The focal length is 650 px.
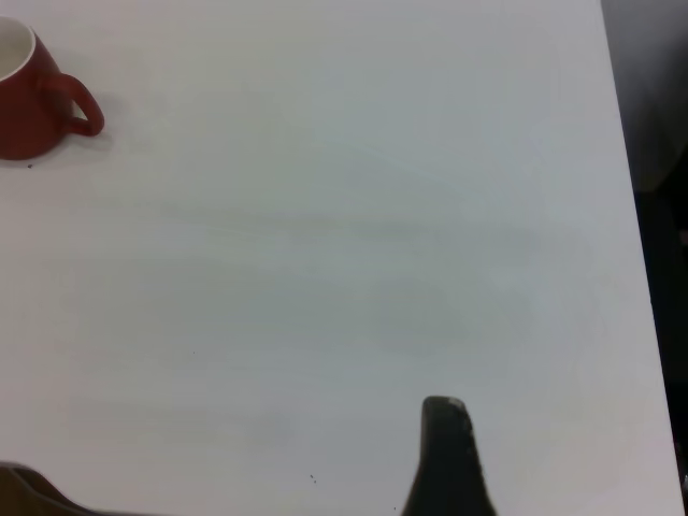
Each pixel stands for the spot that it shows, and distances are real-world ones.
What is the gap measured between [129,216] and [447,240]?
0.26 m

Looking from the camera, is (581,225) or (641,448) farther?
(581,225)

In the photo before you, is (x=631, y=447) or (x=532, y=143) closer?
(x=631, y=447)

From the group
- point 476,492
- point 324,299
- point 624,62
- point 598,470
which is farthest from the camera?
point 624,62

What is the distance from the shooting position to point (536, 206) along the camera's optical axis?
1.828ft

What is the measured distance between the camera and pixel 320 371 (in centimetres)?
48.0

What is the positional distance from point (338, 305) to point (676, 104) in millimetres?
720

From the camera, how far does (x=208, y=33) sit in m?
0.64

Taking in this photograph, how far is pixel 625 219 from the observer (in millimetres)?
554

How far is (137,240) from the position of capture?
1.732ft

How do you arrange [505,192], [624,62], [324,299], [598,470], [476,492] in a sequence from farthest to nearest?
[624,62] > [505,192] > [324,299] > [598,470] > [476,492]

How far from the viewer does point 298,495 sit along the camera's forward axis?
0.44 m

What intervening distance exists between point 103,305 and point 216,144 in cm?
17.3

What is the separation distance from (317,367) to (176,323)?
0.367 ft

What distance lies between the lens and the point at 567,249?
53.8 cm

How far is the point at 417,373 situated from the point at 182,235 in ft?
0.71

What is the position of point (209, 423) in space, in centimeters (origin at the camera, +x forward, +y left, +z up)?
(46.0, 9.0, -11.2)

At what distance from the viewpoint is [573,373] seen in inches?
19.15

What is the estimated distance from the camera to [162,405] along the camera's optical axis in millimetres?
464

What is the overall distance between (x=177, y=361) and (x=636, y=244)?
0.38 m

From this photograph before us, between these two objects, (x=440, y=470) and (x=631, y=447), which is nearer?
(x=440, y=470)

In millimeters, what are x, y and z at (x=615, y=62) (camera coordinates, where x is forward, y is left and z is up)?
(926, -389, 282)

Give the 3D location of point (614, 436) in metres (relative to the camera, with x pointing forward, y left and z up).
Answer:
(0.464, -0.194, -0.122)
